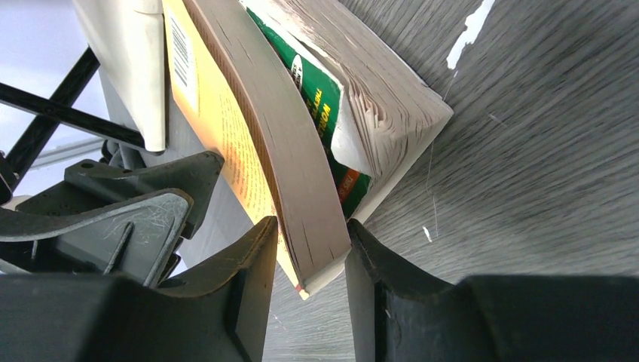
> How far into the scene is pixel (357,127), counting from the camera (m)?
roughly 0.113m
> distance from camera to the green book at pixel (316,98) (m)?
roughly 0.127m
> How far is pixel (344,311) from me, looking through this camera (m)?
roughly 0.253m
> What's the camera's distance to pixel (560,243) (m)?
roughly 0.112m
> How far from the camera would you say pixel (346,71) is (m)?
roughly 0.113m
